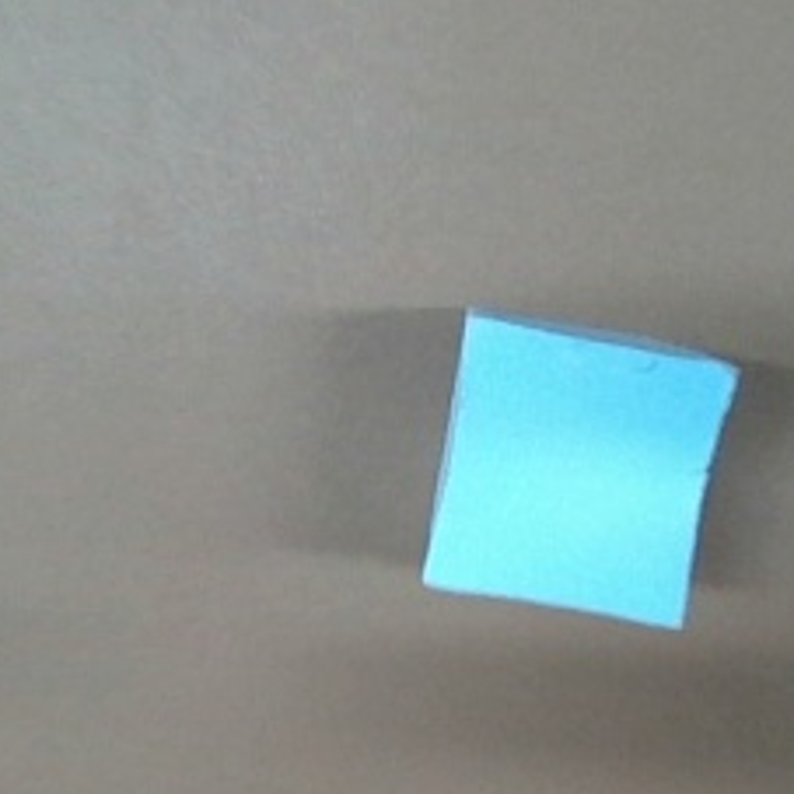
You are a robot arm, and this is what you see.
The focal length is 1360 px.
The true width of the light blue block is 0.06 m.
